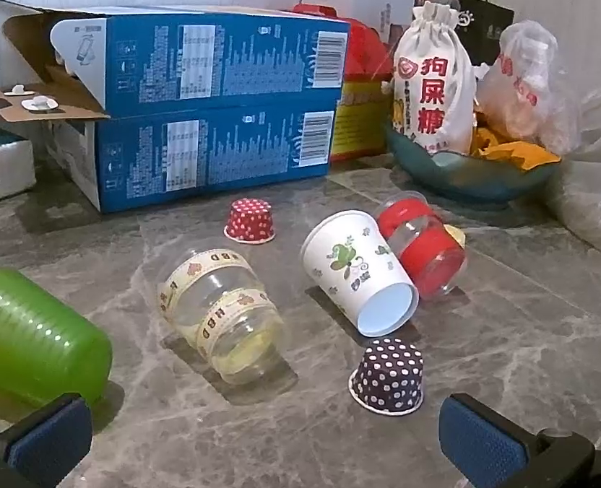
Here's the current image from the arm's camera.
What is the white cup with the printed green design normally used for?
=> Holding drinks
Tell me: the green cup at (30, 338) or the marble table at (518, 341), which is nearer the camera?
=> green cup
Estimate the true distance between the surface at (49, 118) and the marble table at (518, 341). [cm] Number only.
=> 44.9
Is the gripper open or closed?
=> Open
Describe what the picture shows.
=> Several cups, including green, clear, white and small dotted ones, sit or lie on a grey marbled surface in front of blue boxes and a bowl holding bags, with two gripper fingers at the bottom edge.
